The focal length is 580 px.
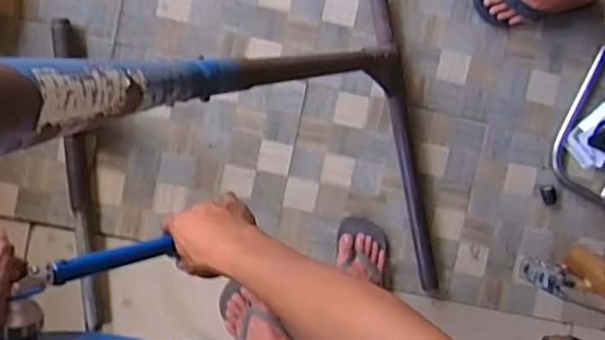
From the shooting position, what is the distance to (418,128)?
122.4 centimetres

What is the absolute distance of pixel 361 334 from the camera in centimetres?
43.9

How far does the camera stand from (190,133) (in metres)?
1.21

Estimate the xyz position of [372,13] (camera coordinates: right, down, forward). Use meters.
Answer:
(0.145, -0.320, 1.178)

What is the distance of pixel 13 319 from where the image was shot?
0.52m

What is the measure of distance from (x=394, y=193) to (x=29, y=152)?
2.439ft

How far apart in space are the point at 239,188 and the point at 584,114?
751 millimetres

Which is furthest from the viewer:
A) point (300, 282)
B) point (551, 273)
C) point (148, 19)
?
point (148, 19)

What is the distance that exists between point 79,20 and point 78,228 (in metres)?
0.42

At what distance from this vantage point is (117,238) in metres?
1.24

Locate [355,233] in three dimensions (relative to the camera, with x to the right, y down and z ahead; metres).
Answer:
(0.114, 0.133, 1.223)

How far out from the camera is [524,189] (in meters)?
1.24

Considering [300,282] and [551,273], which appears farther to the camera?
[551,273]

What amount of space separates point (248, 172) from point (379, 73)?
1.139ft

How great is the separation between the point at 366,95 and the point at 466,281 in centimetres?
46.1

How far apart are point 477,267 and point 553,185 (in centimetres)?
24.4

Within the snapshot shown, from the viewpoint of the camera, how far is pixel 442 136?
1.22 m

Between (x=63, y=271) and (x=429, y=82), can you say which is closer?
(x=63, y=271)

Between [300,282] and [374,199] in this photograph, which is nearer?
[300,282]

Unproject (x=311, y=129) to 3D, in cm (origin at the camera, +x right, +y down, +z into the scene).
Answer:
(2.1, -8.5, 122.1)

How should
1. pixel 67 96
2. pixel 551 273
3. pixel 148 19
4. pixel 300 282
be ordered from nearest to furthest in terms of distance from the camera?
pixel 67 96
pixel 300 282
pixel 551 273
pixel 148 19

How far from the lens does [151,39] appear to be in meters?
1.20

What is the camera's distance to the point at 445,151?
1.23 meters
